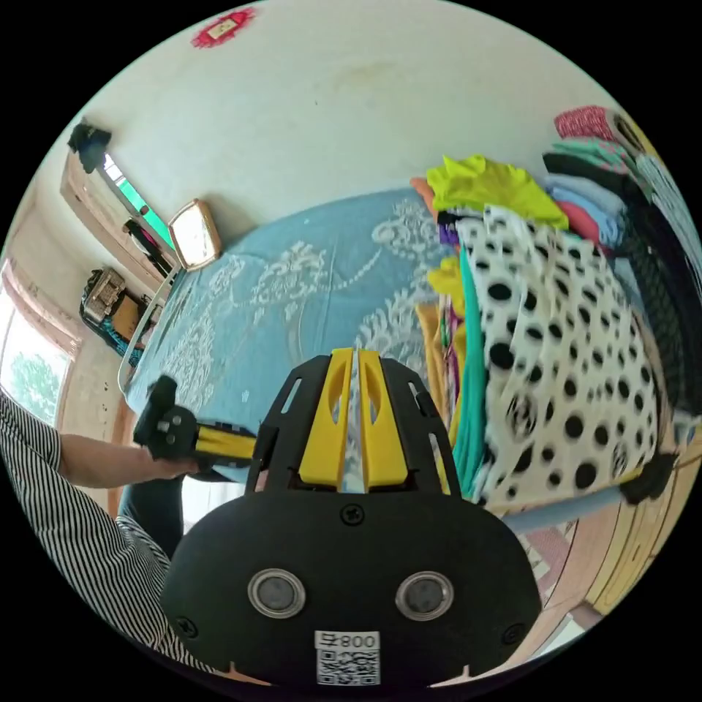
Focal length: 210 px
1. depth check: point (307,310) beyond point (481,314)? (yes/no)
yes
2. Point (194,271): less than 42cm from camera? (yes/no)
no
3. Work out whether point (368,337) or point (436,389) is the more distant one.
point (368,337)
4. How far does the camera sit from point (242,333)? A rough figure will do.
~51cm
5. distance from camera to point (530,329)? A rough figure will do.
~15cm
